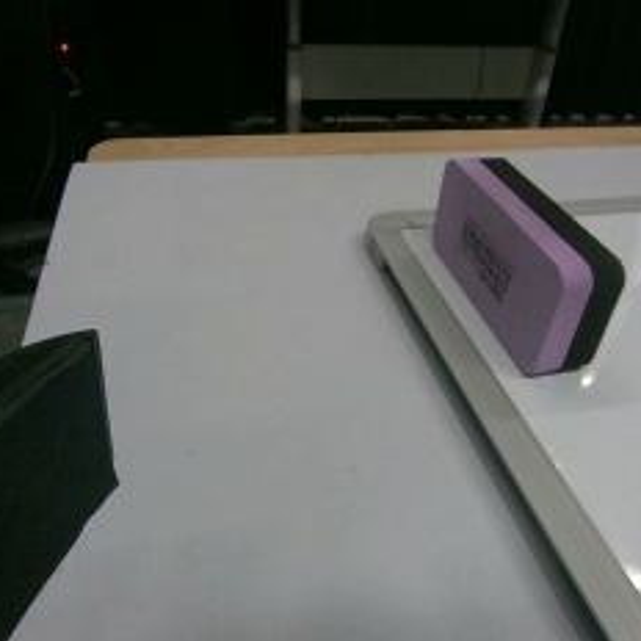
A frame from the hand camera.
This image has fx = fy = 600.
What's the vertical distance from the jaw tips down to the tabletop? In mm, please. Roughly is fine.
94 mm
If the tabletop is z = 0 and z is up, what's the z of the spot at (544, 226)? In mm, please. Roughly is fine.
60 mm
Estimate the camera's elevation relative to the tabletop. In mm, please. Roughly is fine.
170 mm
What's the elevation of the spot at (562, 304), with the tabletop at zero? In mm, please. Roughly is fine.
48 mm
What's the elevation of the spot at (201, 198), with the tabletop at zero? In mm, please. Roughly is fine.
0 mm
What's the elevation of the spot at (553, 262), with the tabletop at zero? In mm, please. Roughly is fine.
59 mm
